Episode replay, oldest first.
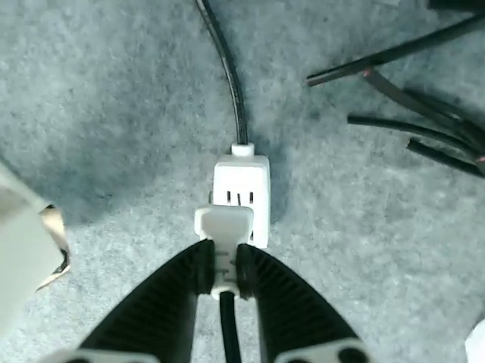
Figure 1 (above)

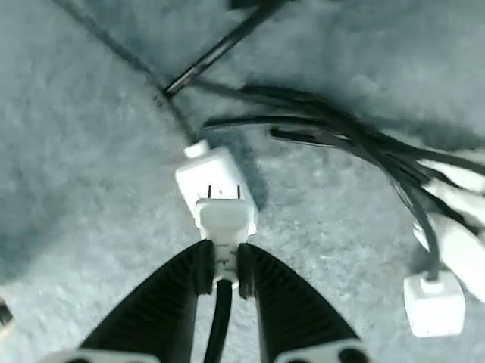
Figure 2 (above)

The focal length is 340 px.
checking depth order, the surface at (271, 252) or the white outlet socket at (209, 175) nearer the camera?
The white outlet socket at (209, 175)

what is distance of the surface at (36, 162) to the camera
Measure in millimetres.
191mm

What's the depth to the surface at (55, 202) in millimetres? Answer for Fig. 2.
201mm

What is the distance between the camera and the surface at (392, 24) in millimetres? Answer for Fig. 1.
153mm

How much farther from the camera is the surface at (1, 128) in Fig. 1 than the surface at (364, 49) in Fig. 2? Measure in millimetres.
25mm

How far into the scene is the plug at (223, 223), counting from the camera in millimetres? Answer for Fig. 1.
130mm

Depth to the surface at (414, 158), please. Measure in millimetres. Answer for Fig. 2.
176mm

